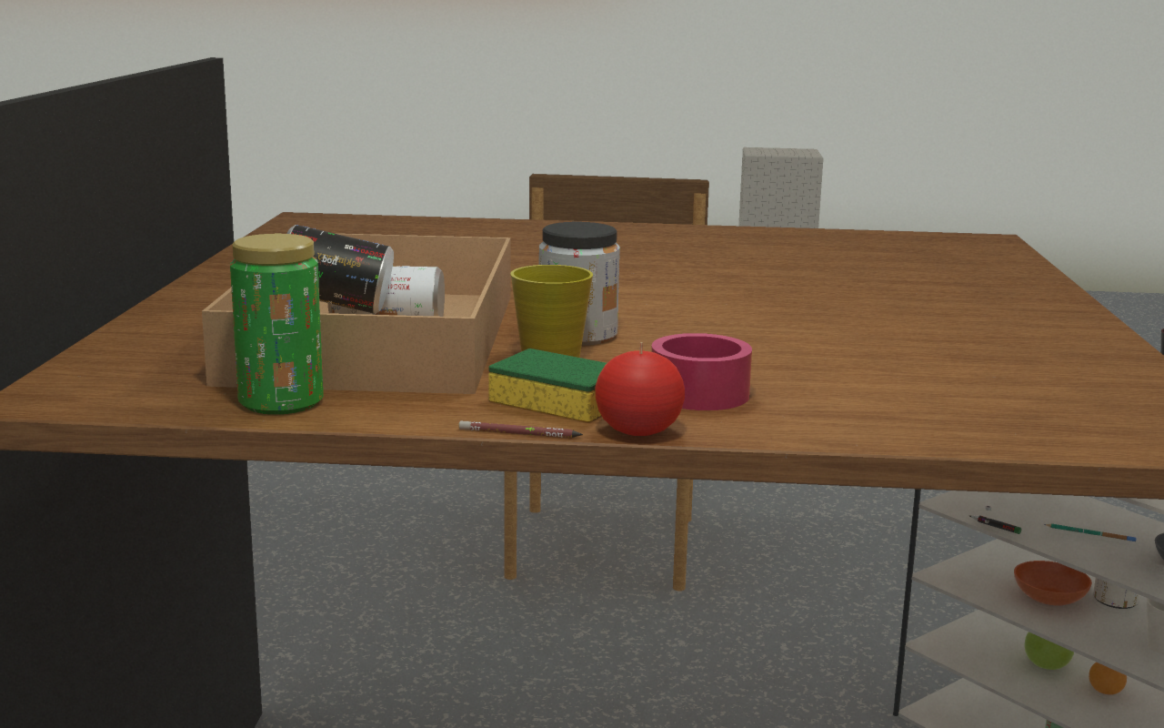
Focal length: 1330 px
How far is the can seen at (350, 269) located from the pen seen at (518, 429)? 0.33 metres
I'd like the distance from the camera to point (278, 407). 1.20 metres
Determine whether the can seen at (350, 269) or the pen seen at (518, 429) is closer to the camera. The pen
